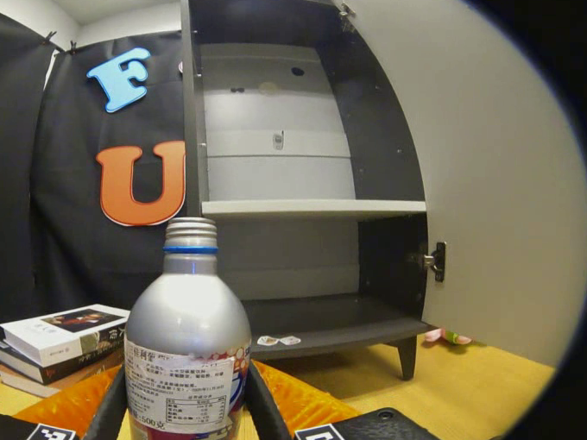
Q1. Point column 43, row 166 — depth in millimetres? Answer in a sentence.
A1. It's roughly 607 mm from the lens.

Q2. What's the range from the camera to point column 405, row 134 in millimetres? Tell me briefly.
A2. Somewhere near 440 mm.

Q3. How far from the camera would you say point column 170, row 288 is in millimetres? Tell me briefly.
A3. Roughly 102 mm from the viewpoint.

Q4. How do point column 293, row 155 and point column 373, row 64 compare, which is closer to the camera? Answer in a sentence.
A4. Point column 373, row 64 is nearer the lens.

